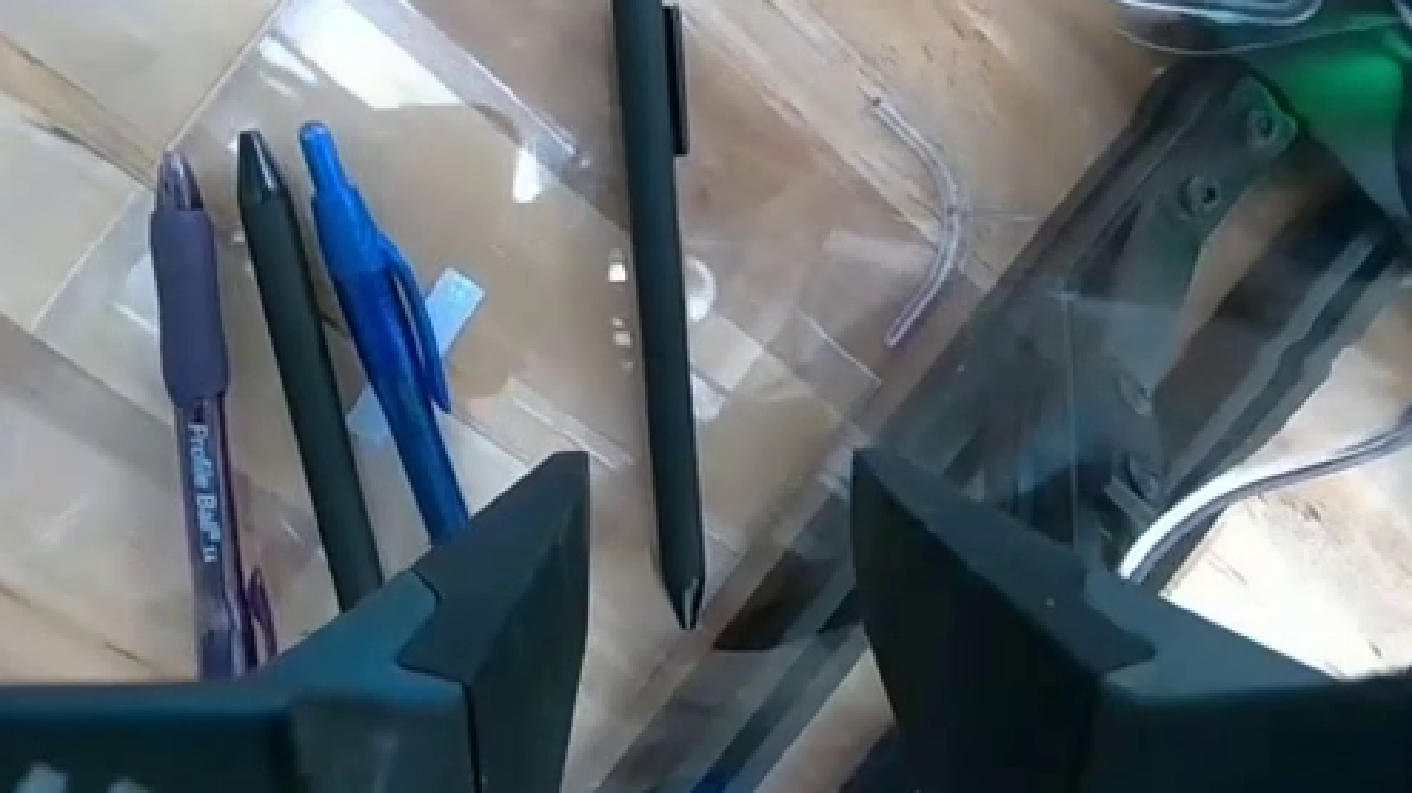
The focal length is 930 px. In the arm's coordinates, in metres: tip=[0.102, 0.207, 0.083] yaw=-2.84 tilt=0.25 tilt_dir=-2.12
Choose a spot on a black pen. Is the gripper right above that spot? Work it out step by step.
Black pen: at (657, 269)
Going straight down, the gripper lands at: (612, 331)
Gap right in the picture ~ 0.009 m
Gap up in the picture ~ 0.015 m
Picture right, in the arm's axes = (cos(yaw), sin(yaw)) = (cos(-2.84), sin(-2.84)) = (-0.955, -0.297)
Picture up, in the arm's axes = (-sin(yaw), cos(yaw)) = (0.297, -0.955)
Move = gap right * picture right + gap up * picture up = 0.009 * (-0.955, -0.297) + 0.015 * (0.297, -0.955) = (-0.004, -0.017) m
New position = tip + move = (0.102, 0.207) + (-0.004, -0.017) = (0.098, 0.190) m
Distance to move = sqrt((-0.004)**2 + (-0.017)**2) = 0.017 m
Lined up (within 0.02 m)? 0.017 < 0.02, so yes
